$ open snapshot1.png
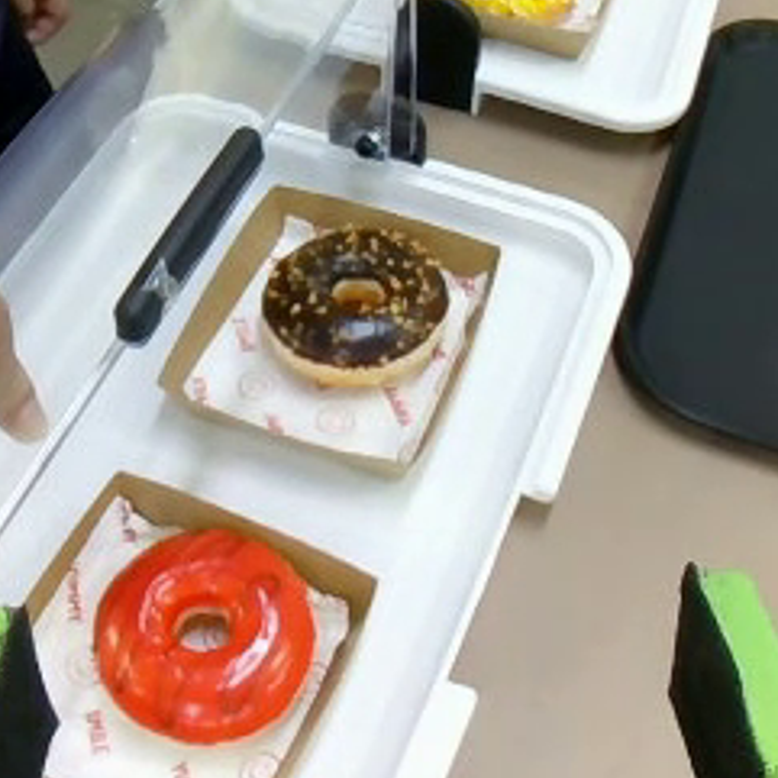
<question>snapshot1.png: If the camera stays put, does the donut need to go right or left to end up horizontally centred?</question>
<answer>Right.</answer>
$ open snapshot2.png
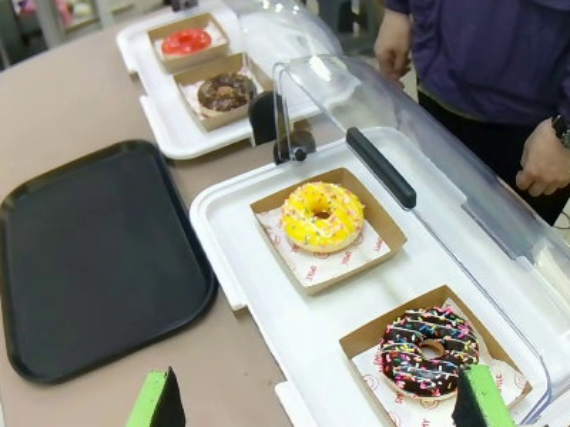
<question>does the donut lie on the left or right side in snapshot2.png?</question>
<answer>Right.</answer>
